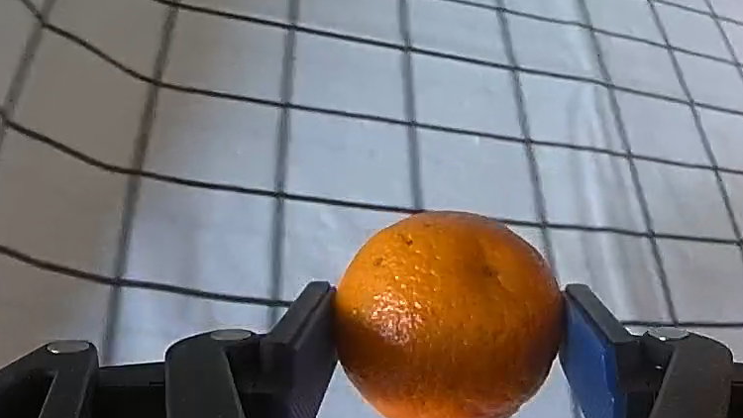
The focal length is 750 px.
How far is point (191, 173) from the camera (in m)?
0.229
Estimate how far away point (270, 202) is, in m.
0.233
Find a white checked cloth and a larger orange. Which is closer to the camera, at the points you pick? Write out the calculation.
White checked cloth: at (42, 24), depth ≈ 21.6 cm
Larger orange: at (449, 306), depth ≈ 11.6 cm
Depths: 11.6 < 21.6
Closer to the camera: larger orange
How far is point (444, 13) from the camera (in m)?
0.324
